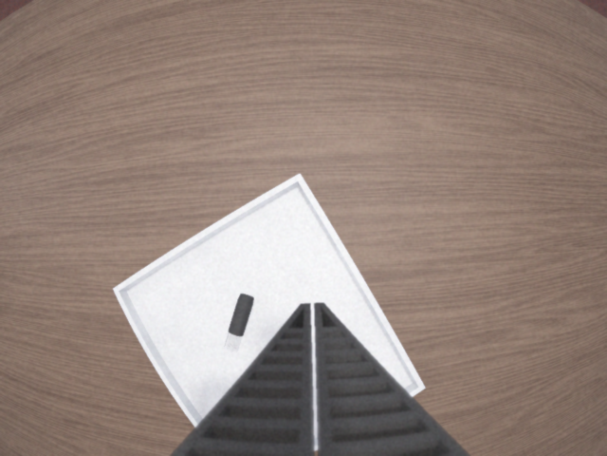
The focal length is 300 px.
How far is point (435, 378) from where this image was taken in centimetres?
24.6

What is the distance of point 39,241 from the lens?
253mm

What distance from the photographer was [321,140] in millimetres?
268

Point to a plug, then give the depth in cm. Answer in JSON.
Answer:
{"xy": [239, 322], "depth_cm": 23.4}

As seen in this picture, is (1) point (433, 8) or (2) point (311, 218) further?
(1) point (433, 8)

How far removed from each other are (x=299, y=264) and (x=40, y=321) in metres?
0.308

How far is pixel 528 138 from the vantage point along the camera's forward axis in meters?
0.275

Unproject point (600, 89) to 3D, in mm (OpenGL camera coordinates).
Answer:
(495, 230, -291)

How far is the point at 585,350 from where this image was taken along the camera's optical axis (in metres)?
0.248

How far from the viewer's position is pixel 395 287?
25.5 centimetres

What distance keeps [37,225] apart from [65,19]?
1.083ft

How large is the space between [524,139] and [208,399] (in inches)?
16.90

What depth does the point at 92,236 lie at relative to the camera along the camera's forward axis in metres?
0.255

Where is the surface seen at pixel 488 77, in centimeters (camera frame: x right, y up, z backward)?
(21.9, 17.8, -28.2)

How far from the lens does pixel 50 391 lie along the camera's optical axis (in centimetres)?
23.4

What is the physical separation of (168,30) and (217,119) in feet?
0.498

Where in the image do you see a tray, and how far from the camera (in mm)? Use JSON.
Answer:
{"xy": [265, 268], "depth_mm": 252}

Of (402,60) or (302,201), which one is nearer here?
(302,201)
